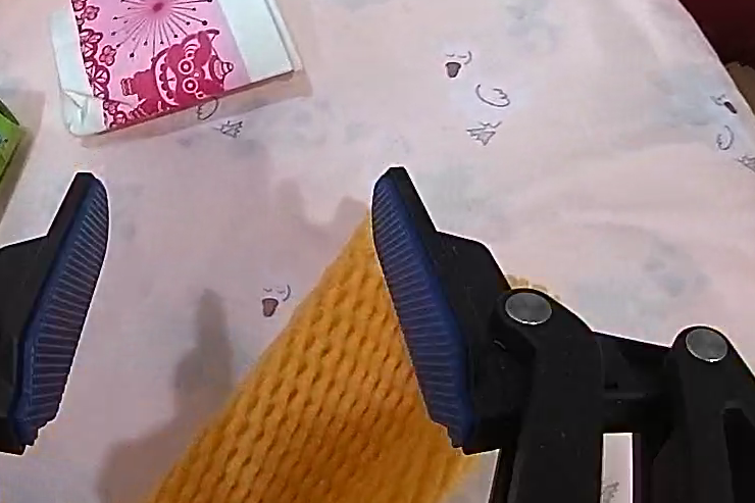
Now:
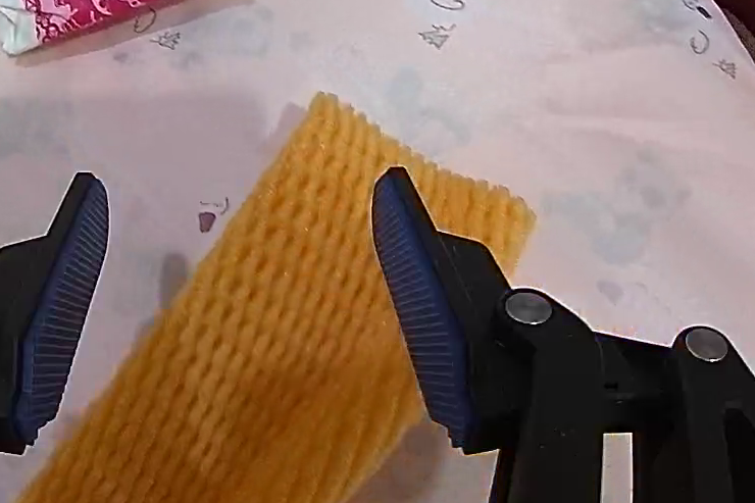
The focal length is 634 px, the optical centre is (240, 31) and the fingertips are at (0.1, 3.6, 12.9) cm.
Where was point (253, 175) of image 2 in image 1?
[315, 268]
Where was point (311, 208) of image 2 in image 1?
[370, 302]
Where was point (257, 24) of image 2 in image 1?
[315, 115]
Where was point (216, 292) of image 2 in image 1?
[283, 375]
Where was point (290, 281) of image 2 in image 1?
[349, 364]
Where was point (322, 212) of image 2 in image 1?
[380, 306]
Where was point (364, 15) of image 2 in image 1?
[416, 108]
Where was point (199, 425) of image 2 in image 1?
[264, 491]
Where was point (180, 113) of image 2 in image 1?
[243, 200]
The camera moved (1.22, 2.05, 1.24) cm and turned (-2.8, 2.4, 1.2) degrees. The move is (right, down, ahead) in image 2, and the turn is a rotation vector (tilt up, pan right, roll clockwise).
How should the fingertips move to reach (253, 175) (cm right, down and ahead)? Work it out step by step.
In image 1: (315, 268)
Lens distortion: too large to triangulate
Estimated depth ≈ 17.4 cm
Right of the camera = (x − centre x) × depth / focal length = (253 − 240) × 17.4 / 634 = 0.4 cm
Down from the camera = (y − centre y) × depth / focal length = (175 − 31) × 17.4 / 634 = 4.0 cm
Offset = (right, down, depth) − fingertips = (0.4, 4.0, 17.4) − (0.1, 3.6, 12.9) = (0.3, 0.4, 4.5) cm
Between the fingers? no
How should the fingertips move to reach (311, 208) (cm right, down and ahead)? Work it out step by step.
In image 1: (370, 302)
Lens distortion: too large to triangulate
Estimated depth ≈ 14.4 cm
Right of the camera = (x − centre x) × depth / focal length = (311 − 240) × 14.4 / 634 = 1.6 cm
Down from the camera = (y − centre y) × depth / focal length = (208 − 31) × 14.4 / 634 = 4.0 cm
Offset = (right, down, depth) − fingertips = (1.6, 4.0, 14.4) − (0.1, 3.6, 12.9) = (1.5, 0.4, 1.5) cm
Between the fingers? maybe
